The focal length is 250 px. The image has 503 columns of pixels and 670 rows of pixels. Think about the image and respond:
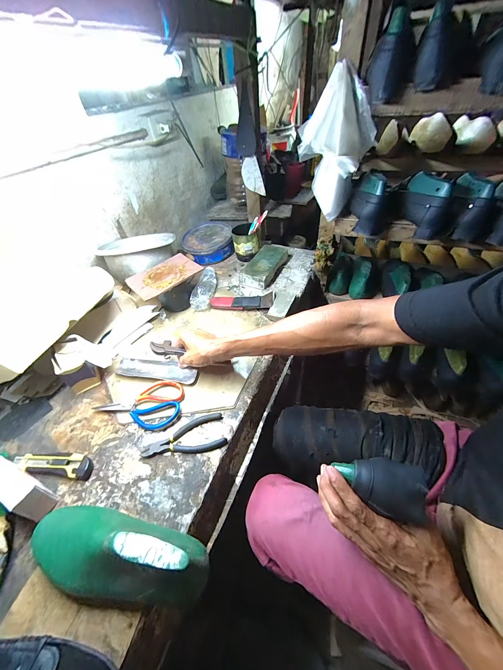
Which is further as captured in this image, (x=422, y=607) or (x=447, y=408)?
(x=447, y=408)

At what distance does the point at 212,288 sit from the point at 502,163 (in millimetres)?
896

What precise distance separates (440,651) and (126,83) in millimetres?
1743

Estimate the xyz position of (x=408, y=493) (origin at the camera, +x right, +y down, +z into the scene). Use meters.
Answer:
(0.197, 0.199, 0.315)

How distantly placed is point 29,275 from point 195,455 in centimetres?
63.7

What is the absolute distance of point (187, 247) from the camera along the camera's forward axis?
86.3 centimetres

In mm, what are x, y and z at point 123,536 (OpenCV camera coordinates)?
(-152, 240, 299)

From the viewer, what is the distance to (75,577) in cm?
31.6

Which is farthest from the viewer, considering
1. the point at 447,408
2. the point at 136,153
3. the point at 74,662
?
the point at 447,408

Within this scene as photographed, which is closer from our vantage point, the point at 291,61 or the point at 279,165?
the point at 279,165

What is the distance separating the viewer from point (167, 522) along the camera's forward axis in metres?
0.383

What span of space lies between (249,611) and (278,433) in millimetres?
550

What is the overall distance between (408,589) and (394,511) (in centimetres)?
9.4

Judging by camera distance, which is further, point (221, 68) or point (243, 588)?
point (221, 68)

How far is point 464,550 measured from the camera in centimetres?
30.9

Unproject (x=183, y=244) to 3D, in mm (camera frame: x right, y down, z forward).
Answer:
(-235, -313, 869)

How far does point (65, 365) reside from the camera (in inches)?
20.47

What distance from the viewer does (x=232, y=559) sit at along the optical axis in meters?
0.782

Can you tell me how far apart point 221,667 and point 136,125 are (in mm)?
1463

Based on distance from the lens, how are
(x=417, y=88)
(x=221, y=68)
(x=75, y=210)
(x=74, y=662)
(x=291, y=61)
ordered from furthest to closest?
(x=291, y=61) > (x=221, y=68) > (x=75, y=210) > (x=417, y=88) > (x=74, y=662)

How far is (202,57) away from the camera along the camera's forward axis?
3.360ft

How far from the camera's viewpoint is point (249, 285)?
754 mm

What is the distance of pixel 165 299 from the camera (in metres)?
0.705
